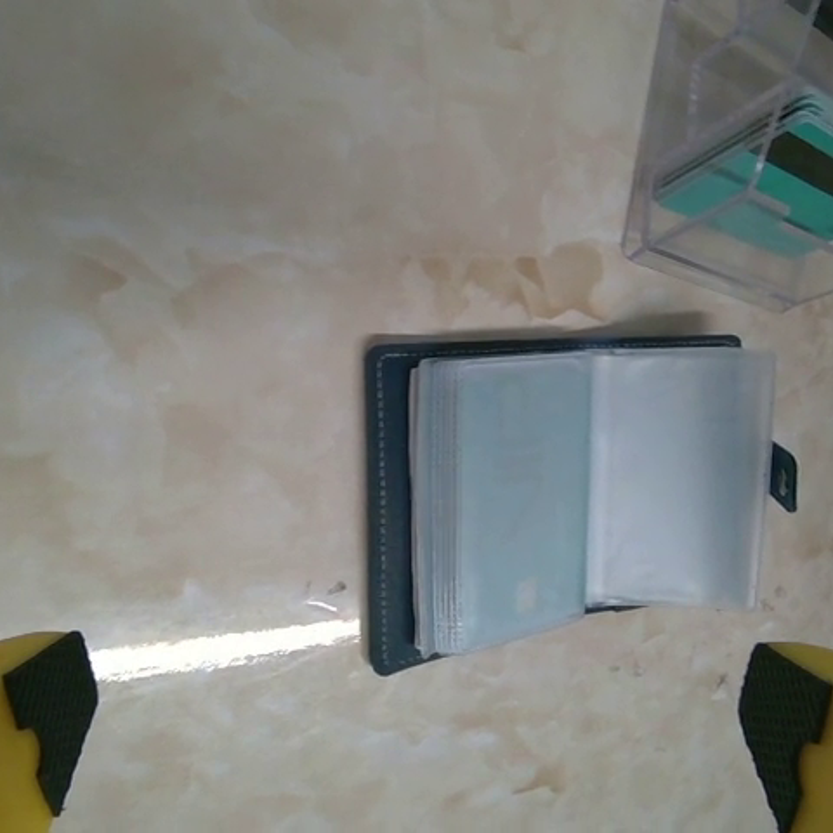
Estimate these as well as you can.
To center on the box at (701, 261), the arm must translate right.
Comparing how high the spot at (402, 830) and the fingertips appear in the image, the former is lower.
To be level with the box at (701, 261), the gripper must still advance 20.4 cm.
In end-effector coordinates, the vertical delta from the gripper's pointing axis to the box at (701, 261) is 1.1 cm up.
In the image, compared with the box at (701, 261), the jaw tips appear lower.
